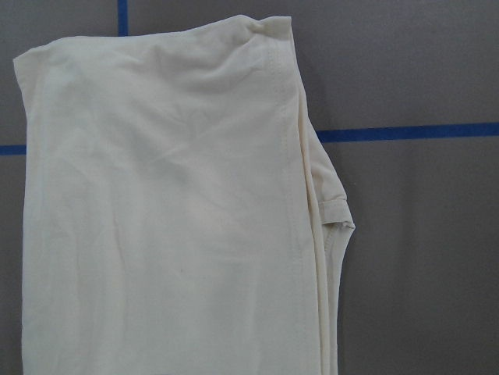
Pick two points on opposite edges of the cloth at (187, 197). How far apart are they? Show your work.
True size ≈ 29.3 cm
Opposite edges: (24, 202), (345, 193)
Size in pixels = sqrt((345 - 24)^2 + (202 - 193)^2) = 321 px
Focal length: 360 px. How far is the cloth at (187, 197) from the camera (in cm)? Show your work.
Distance from the camera = focal length * true size / size in pixels = 360 * 29.3 / 321 = 32.9 cm
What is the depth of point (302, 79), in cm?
30.1
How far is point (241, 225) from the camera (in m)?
0.307
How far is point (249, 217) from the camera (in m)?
0.305
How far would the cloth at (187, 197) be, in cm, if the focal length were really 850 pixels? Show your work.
Distance from the camera = focal length * true size / size in pixels = 850 * 29.3 / 321 = 77.6 cm
